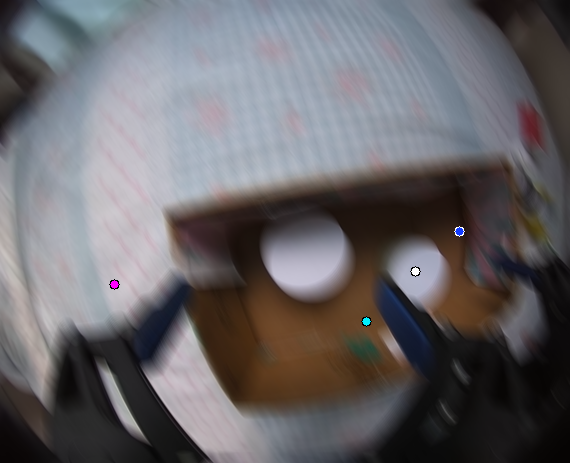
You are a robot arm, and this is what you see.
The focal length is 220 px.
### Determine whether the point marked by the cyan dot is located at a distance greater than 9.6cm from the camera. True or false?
True.

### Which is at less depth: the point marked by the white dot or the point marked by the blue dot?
The point marked by the white dot.

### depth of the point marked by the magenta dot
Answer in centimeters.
23cm.

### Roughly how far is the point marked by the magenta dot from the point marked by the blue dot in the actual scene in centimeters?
48cm.

